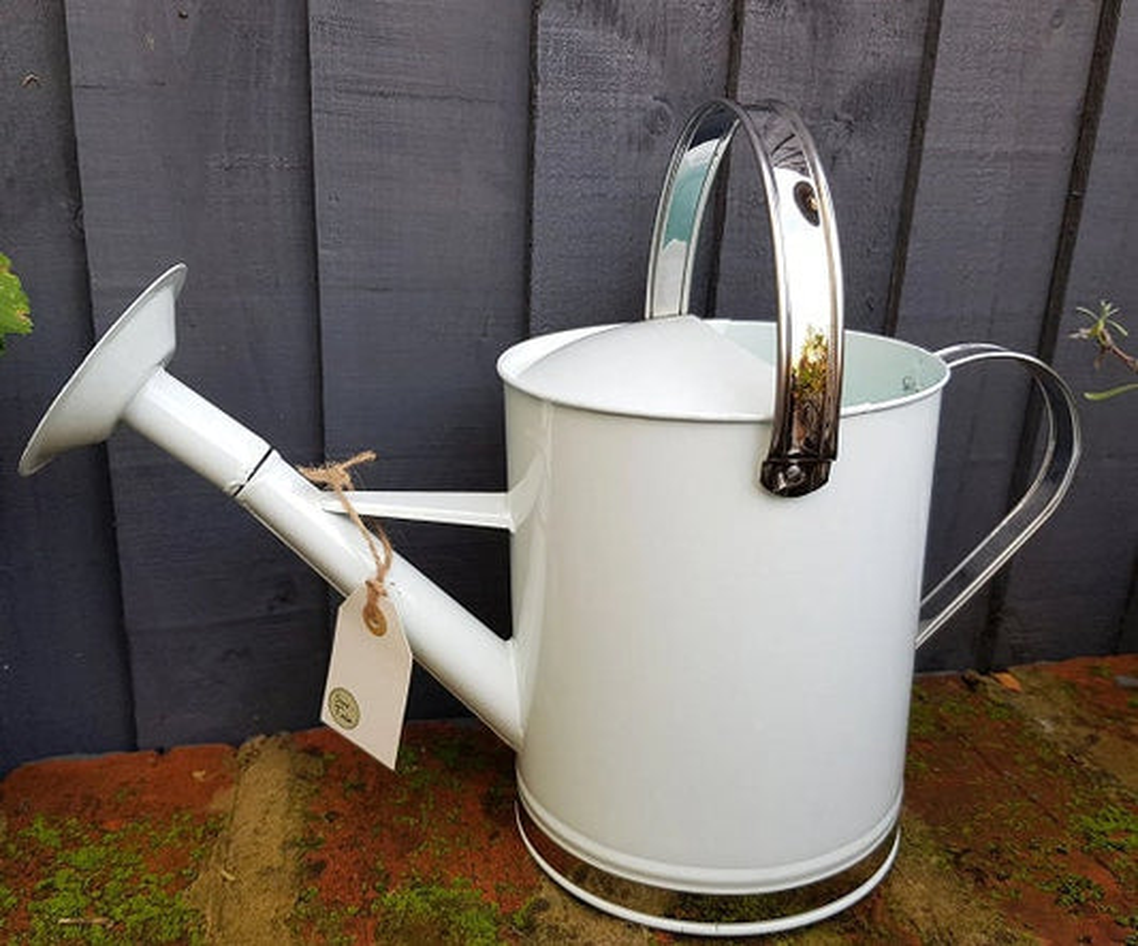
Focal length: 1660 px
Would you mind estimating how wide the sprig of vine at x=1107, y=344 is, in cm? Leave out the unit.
2.4
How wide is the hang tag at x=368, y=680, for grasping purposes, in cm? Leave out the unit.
3.2
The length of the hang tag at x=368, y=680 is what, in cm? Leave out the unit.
6.6
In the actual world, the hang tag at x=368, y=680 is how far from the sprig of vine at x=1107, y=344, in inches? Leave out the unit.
13.0
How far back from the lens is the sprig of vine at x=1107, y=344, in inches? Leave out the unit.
27.0
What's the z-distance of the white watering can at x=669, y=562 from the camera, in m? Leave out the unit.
0.594
